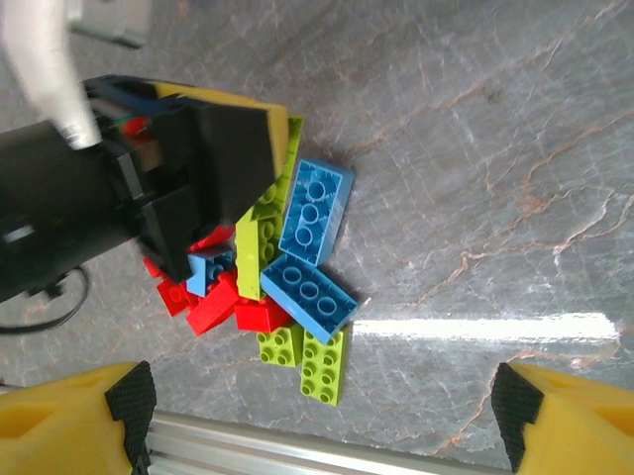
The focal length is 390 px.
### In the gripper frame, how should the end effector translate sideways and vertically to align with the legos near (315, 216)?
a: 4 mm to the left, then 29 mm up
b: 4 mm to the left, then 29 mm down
b: 4 mm to the left, then 29 mm down

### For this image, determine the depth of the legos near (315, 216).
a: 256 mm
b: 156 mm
a: 256 mm

